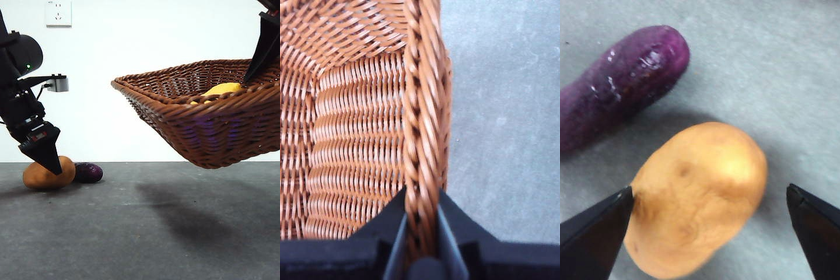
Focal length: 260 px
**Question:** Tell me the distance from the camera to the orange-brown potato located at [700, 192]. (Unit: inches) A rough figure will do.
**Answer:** 5 in

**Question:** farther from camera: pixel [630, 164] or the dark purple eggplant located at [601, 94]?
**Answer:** pixel [630, 164]

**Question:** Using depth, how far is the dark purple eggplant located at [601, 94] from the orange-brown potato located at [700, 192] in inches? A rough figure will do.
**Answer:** 4 in

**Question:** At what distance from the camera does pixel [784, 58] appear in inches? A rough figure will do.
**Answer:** 7 in

